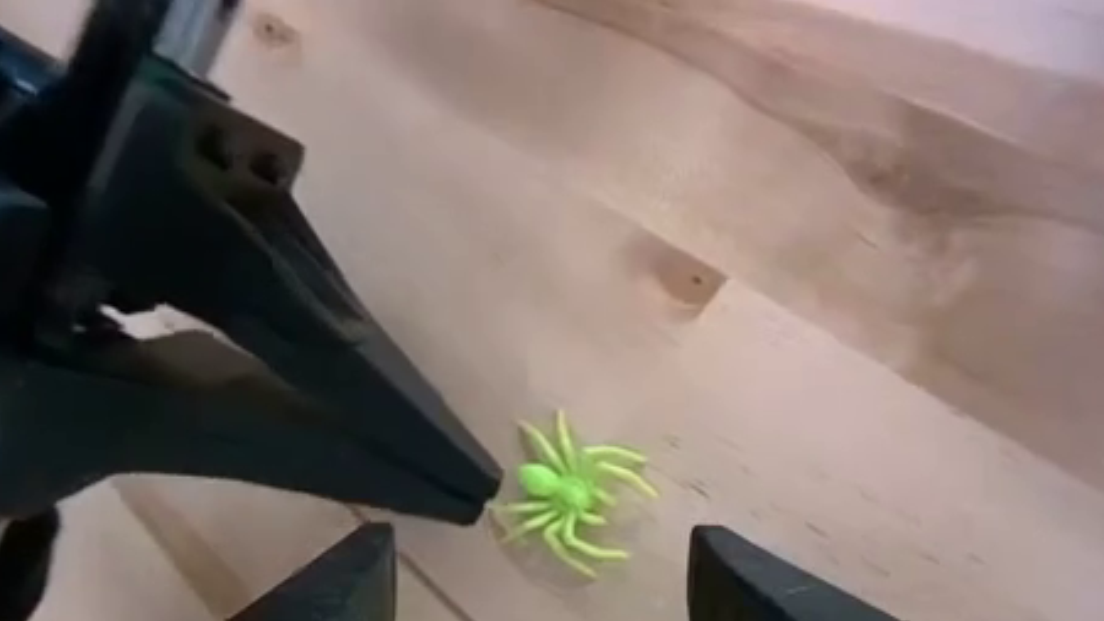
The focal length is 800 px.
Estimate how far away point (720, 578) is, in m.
0.094
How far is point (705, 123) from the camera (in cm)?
16.2
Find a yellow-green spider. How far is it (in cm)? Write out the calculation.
Pixel: (567, 501)
Edge pixels: (550, 549), (594, 447)
Apparent size = √((594 - 550)² + (549 - 447)²) = 111 px
Real size ≈ 2.2 cm
Distance = focal length · real size / apparent size = 800 · 2.2 / 111 = 15.9 cm
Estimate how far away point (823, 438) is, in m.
0.141
